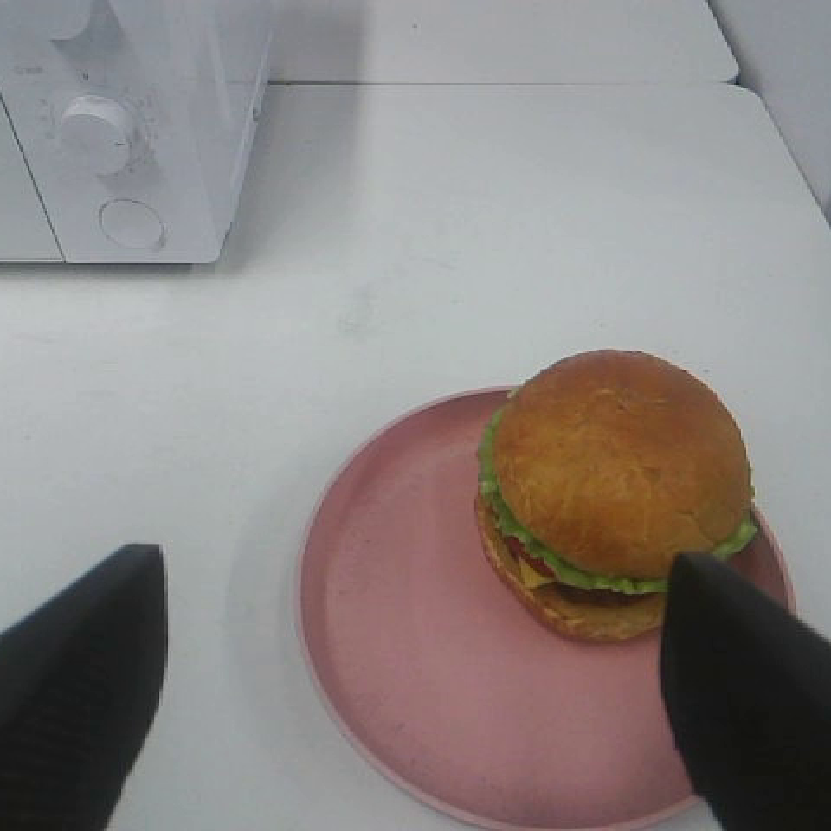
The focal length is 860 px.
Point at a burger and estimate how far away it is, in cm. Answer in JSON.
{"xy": [617, 490], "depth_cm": 32.2}
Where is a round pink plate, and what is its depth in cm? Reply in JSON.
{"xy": [405, 639], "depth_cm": 37.6}
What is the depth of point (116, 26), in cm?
41.9
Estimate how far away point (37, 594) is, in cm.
39.5
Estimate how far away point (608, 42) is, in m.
0.744
